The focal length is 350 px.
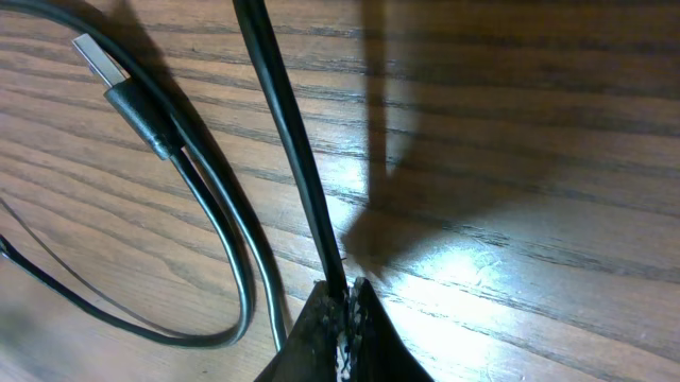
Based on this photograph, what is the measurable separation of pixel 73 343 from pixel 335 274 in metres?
0.262

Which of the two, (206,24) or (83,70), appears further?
(83,70)

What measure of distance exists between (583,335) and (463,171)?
5.4cm

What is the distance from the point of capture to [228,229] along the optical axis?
115 mm

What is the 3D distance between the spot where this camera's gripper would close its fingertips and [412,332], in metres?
0.030

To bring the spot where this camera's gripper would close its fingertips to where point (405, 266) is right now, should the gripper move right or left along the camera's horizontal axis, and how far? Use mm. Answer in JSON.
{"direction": "right", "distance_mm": 19}

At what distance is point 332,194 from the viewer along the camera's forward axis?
93mm

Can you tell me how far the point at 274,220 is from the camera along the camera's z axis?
0.106m

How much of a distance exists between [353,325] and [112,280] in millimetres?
151

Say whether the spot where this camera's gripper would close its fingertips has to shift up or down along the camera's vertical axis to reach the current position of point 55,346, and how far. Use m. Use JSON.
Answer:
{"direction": "down", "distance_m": 0.087}

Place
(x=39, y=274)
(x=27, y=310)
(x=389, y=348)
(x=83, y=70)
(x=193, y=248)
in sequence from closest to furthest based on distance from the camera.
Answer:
(x=389, y=348) → (x=83, y=70) → (x=193, y=248) → (x=39, y=274) → (x=27, y=310)

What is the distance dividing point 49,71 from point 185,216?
0.063m

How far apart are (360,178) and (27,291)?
10.31 inches

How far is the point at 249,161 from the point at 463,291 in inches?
2.72

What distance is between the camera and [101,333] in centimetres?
21.4

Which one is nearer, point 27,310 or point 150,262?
point 150,262

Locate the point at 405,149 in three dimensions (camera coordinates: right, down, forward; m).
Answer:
(0.016, -0.009, 0.079)

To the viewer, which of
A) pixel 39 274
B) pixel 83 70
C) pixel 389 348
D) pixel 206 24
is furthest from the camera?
pixel 39 274

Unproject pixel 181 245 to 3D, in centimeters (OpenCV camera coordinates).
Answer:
(-6.0, 2.2, 13.2)

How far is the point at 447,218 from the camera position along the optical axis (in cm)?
8.4

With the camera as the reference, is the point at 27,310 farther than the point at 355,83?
Yes

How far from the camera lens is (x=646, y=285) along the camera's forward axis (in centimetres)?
7.4

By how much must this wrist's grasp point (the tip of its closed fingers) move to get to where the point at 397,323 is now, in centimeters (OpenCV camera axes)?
(2.0, 0.8, 1.4)

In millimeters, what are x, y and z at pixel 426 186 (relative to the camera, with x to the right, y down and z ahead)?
(21, -1, 82)

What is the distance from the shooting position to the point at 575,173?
0.068 metres

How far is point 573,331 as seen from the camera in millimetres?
87

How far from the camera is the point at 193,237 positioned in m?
0.126
